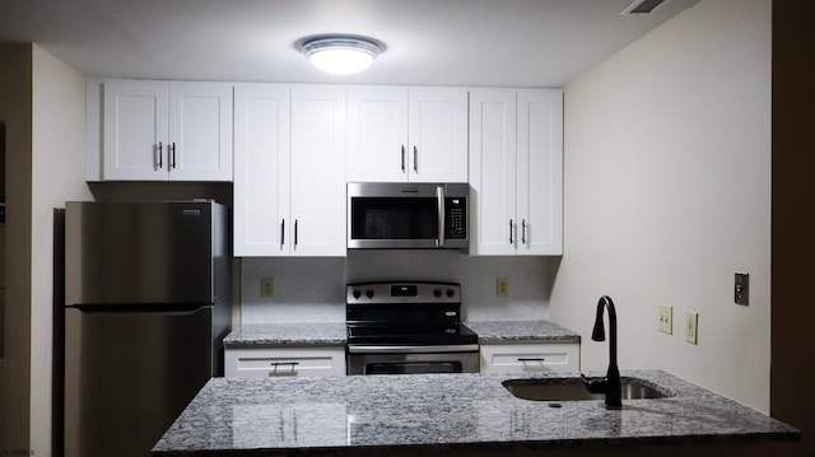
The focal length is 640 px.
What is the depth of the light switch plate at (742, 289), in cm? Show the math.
Edges: (741, 273), (741, 305)
Real span ≈ 10.6 cm
Span in the image = 305 - 273 = 32 px
Depth = focal length × real span / span in the image = 640 × 10.6 / 32 = 212.0 cm
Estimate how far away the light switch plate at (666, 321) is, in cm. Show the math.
Edges: (666, 304), (666, 333)
Real span ≈ 11.6 cm
Span in the image = 333 - 304 = 29 px
Depth = focal length × real span / span in the image = 640 × 11.6 / 29 = 256.0 cm
